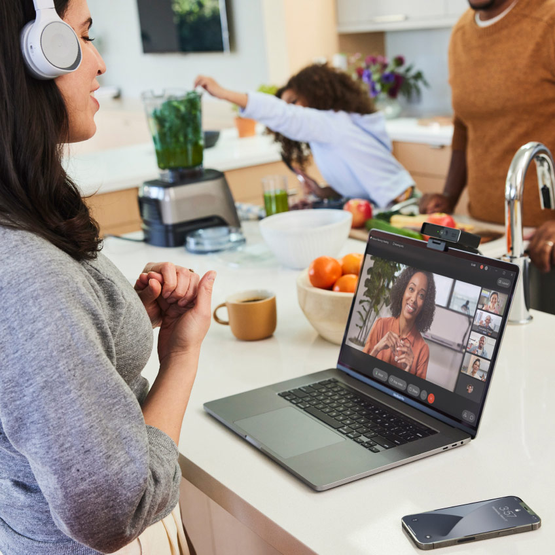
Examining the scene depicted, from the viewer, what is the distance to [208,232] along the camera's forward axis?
1.99m

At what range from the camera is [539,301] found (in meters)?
1.81

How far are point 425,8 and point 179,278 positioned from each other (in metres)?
3.44

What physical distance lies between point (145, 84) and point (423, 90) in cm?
276

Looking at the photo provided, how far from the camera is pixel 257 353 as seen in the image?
50.5 inches

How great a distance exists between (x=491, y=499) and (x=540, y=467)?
0.35 feet

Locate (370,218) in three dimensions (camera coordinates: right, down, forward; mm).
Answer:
(288, -183, 2125)

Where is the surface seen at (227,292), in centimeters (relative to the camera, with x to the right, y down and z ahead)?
(-12, 3, 162)

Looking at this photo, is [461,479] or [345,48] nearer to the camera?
[461,479]

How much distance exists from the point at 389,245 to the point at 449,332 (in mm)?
186

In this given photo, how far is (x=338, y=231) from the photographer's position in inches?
66.2

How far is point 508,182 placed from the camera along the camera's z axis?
1272mm

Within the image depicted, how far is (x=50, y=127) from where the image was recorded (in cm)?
71

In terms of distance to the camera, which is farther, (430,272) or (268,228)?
(268,228)

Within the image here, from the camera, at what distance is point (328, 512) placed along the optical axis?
0.80m

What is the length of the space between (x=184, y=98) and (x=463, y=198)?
81.9 inches

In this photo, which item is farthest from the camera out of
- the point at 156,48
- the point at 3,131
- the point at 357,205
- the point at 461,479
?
the point at 156,48

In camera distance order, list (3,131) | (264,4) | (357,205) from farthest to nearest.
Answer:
(264,4) > (357,205) > (3,131)

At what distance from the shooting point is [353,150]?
257cm

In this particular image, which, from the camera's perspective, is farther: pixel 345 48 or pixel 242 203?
pixel 345 48

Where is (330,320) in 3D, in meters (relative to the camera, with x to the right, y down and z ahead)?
(0.10, 0.08, 1.25)

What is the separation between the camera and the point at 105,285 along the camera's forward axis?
2.51 ft

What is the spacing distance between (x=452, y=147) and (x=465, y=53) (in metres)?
0.36
